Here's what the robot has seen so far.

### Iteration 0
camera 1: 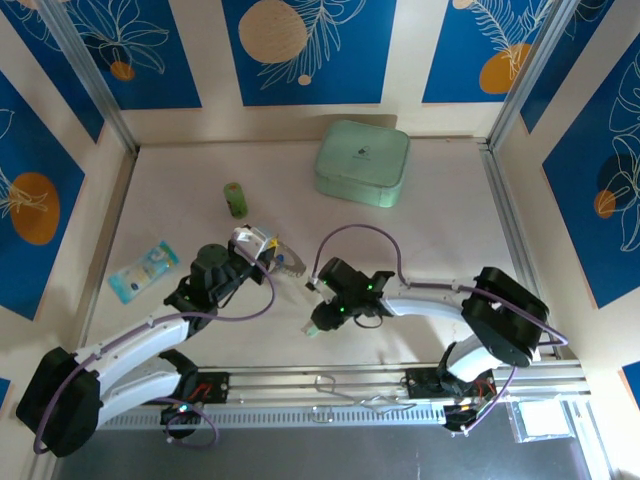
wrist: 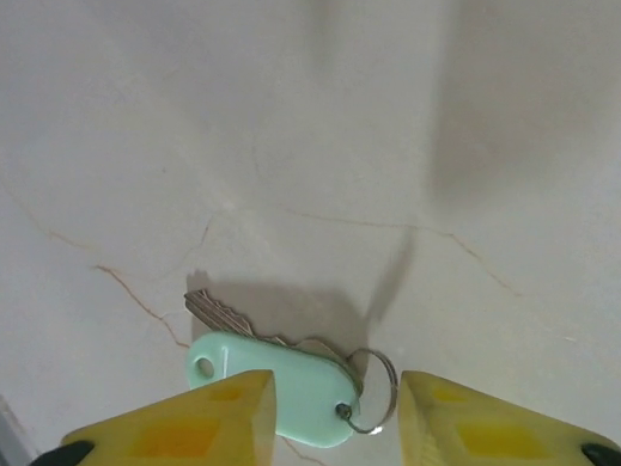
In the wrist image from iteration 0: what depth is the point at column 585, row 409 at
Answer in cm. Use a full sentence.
The camera's distance to the point at column 585, row 409 comes out to 9.6 centimeters.

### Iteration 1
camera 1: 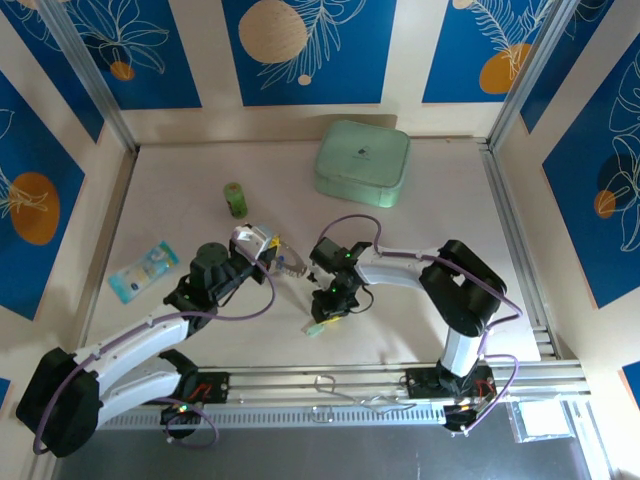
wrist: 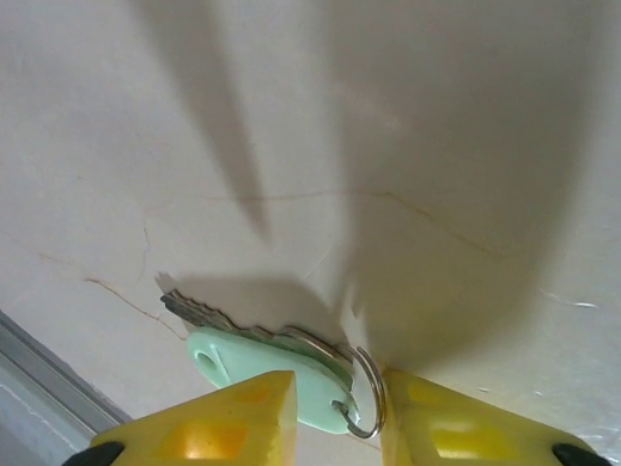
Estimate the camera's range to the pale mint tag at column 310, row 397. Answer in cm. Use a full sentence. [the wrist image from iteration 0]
Measured from the camera, the pale mint tag at column 310, row 397 is 11.6 centimeters away.
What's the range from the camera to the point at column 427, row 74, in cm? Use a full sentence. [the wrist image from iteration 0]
The photo places the point at column 427, row 74 at a depth of 10.4 centimeters.
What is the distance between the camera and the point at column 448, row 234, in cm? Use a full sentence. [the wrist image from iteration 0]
Relative to the camera, the point at column 448, row 234 sits at a depth of 10.4 centimeters.
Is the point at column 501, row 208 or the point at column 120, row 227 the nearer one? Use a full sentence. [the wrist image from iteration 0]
Between the point at column 501, row 208 and the point at column 120, row 227, the one more in the foreground is the point at column 501, row 208.
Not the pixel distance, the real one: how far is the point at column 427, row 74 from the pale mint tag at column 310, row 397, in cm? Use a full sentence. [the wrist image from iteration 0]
The point at column 427, row 74 and the pale mint tag at column 310, row 397 sit about 8.1 centimeters from each other.
